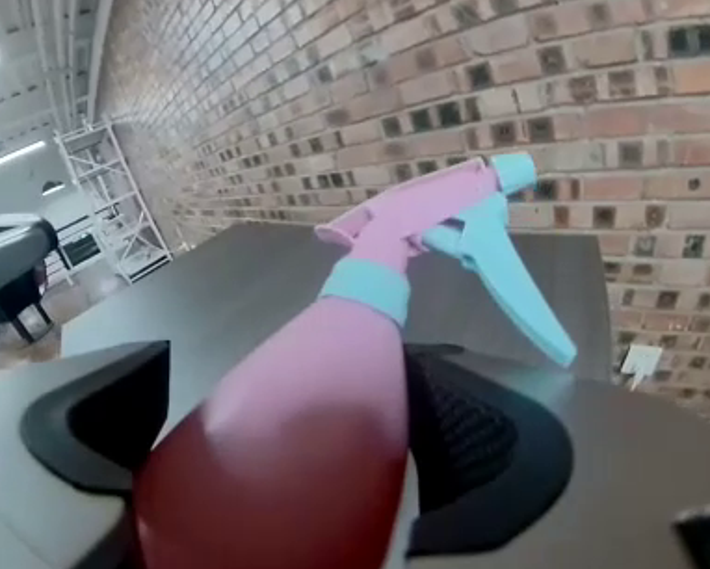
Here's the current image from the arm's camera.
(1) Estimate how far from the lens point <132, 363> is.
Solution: 6.0 centimeters
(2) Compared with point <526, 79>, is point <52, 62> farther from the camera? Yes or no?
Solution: Yes
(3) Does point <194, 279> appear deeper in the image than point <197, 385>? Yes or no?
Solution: Yes
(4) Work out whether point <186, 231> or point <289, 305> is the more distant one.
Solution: Point <186, 231>
